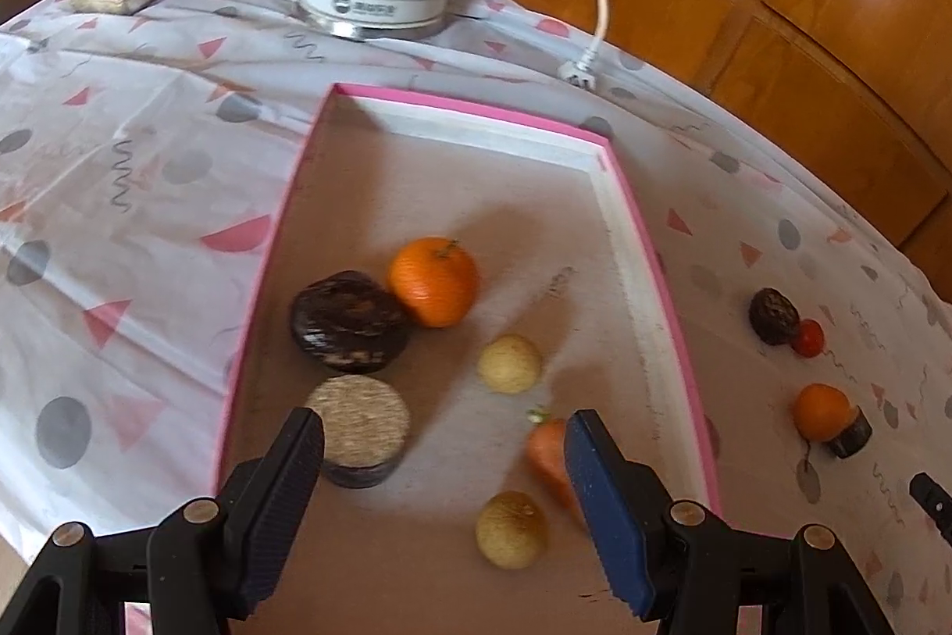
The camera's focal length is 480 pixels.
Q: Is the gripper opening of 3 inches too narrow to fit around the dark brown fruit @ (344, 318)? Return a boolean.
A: False
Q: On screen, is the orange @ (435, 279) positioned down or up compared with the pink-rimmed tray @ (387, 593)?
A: Up.
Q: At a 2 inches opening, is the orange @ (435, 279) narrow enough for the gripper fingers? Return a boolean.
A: True
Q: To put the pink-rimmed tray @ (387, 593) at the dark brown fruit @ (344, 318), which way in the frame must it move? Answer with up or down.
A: Up.
